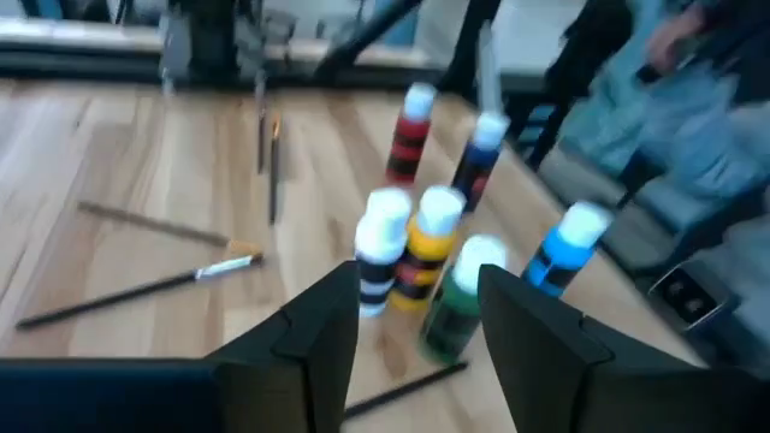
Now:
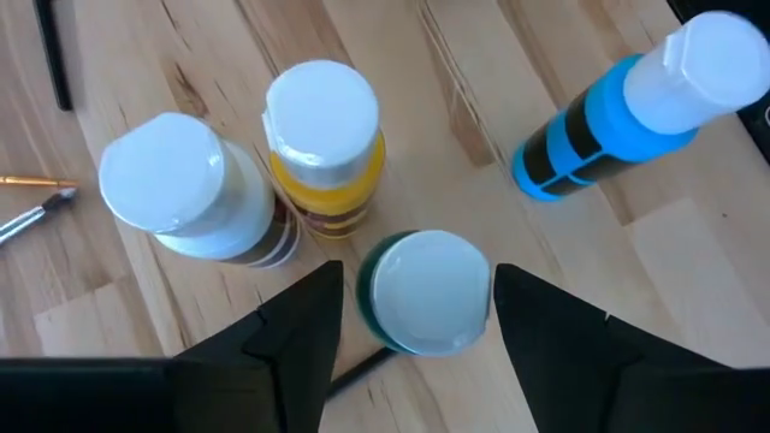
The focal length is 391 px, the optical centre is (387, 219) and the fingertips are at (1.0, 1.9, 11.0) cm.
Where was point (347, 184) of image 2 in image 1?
[443, 236]
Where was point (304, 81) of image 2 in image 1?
[437, 191]
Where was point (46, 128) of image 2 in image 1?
[258, 228]
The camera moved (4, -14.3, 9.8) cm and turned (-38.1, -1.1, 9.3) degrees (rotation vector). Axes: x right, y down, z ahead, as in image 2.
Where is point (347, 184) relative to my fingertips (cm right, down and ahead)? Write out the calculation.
In image 1: (443, 236)
Lens distortion: small
Corrected for the turn = (443, 236) rotated by (38.1, 1.1, -9.3) degrees = (442, -74)
Shift in y = -74 − 184 = -258 px
Pixels from centre = -74 − 219 = -293 px
Depth = (focal length × move down − pixels from centre × move ahead) / shift = (391 × (-14.3) − (-293) × 9.8) / (-258) = (-5591.3 − (-2871.4)) / (-258) = -2719.9 / (-258) = 10.5 cm
Right of the camera = (x − centre x) × depth / focal length = (347 − 387) × 10.5 / 391 = -1.1 cm
Down from the camera = (y − centre y) × depth / focal length = (184 − 219) × 10.5 / 391 = -0.9 cm
From the fingertips = (right, down, depth) − fingertips = (-1.1, -0.9, 10.5) − (1.0, 1.9, 11.0) = (-2.1, -2.8, -0.5) cm
If I closed now, would that point be between the fingertips? no
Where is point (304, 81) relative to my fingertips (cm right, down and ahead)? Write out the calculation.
In image 1: (437, 191)
Lens distortion: small
Corrected for the turn = (437, 191) rotated by (38.1, 1.1, -9.3) degrees = (430, -148)
Shift in y = -148 − 81 = -229 px
Pixels from centre = -148 − 219 = -367 px
Depth = (focal length × move down − pixels from centre × move ahead) / shift = (391 × (-14.3) − (-367) × 9.8) / (-229) = (-5591.3 − (-3596.6)) / (-229) = -1994.7 / (-229) = 8.7 cm
Right of the camera = (x − centre x) × depth / focal length = (304 − 387) × 8.7 / 391 = -1.8 cm
Down from the camera = (y − centre y) × depth / focal length = (81 − 219) × 8.7 / 391 = -3.1 cm
From the fingertips = (right, down, depth) − fingertips = (-1.8, -3.1, 8.7) − (1.0, 1.9, 11.0) = (-2.8, -5.0, -2.3) cm
If I closed now, would that point be between the fingertips? no
